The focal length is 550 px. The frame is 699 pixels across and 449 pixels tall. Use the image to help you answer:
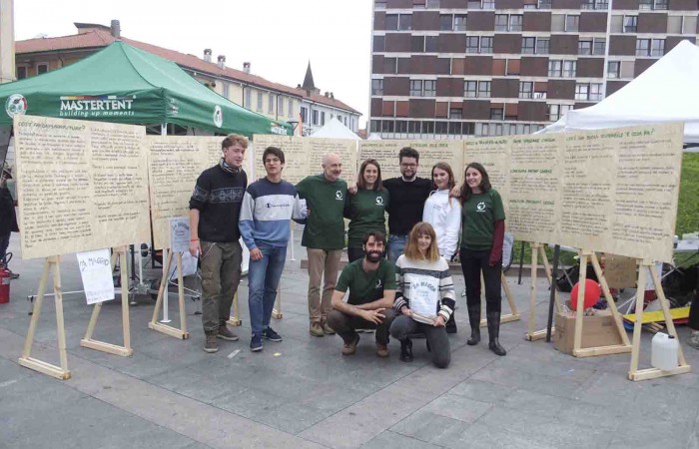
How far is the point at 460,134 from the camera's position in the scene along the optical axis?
2308 inches

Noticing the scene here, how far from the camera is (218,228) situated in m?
5.16

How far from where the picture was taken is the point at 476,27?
57.6m

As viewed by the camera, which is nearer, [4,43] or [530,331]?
[530,331]

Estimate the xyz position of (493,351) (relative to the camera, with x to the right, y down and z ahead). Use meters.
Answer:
(1.40, 1.24, 5.33)

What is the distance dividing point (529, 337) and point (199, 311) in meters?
3.84

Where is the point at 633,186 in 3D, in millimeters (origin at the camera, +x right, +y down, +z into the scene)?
(2390, -323, 4613)

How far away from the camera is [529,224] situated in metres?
5.65

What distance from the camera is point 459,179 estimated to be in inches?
259

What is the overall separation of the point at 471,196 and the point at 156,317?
3.61m

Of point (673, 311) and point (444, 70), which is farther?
point (444, 70)

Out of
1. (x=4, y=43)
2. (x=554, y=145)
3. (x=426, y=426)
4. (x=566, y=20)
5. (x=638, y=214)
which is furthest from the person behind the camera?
(x=566, y=20)

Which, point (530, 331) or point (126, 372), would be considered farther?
point (530, 331)

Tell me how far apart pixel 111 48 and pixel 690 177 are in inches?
862

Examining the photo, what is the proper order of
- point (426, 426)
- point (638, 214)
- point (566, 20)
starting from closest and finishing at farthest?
1. point (426, 426)
2. point (638, 214)
3. point (566, 20)

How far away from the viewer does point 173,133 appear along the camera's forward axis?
9.15 meters

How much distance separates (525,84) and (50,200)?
59133 mm

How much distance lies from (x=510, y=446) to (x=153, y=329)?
401 cm

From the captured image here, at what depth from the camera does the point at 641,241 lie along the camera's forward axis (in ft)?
14.9

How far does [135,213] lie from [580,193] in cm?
418

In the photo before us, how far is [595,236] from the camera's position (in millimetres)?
4973

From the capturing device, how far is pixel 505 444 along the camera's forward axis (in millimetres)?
3449

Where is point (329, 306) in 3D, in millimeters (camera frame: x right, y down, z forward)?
(-221, 890, 5926)
